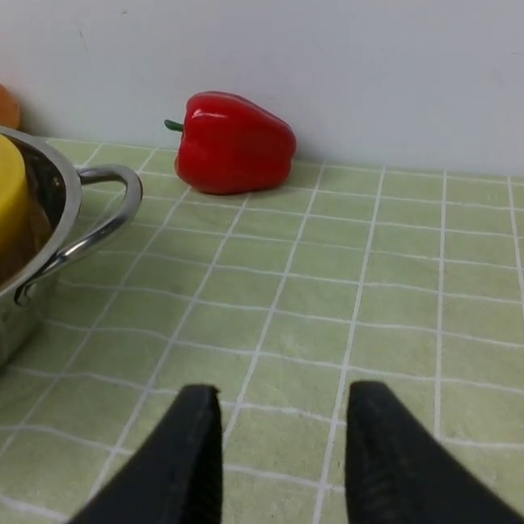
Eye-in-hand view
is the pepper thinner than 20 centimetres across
yep
